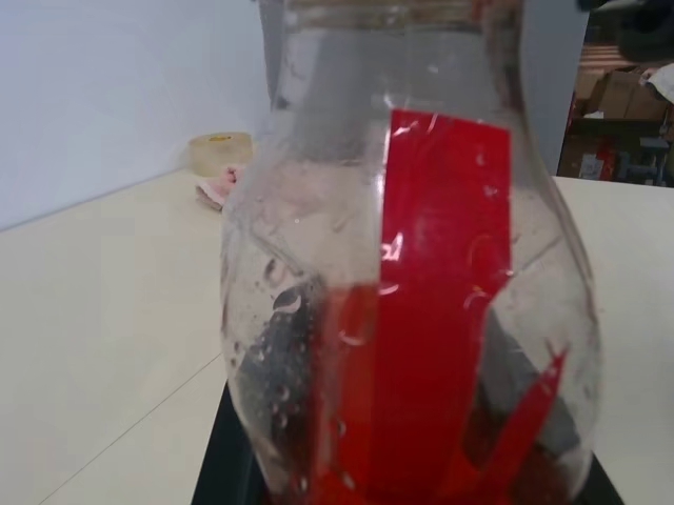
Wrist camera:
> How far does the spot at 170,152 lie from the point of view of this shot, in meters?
I'd estimate 0.673 m.
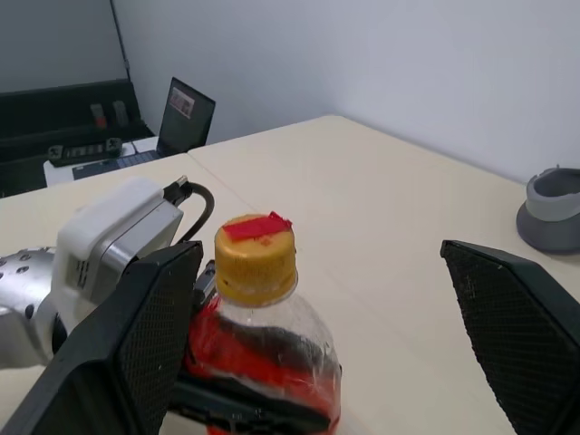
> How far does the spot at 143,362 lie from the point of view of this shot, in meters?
I'd estimate 0.065 m.
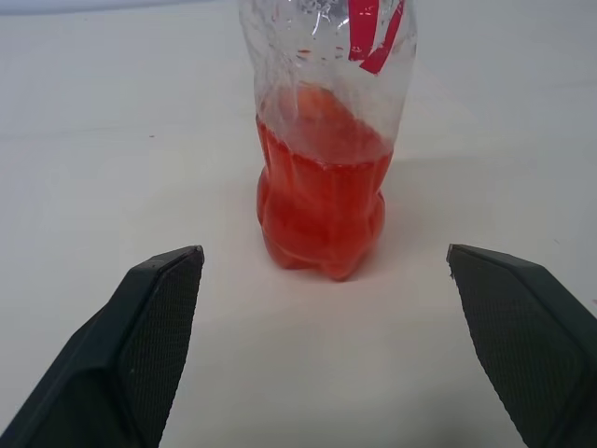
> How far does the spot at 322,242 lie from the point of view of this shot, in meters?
I'd estimate 0.165 m.
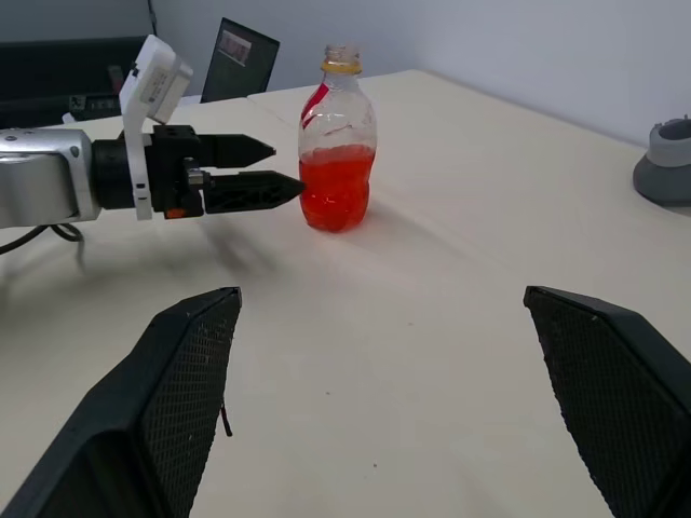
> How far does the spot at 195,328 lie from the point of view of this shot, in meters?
I'd estimate 0.076 m.
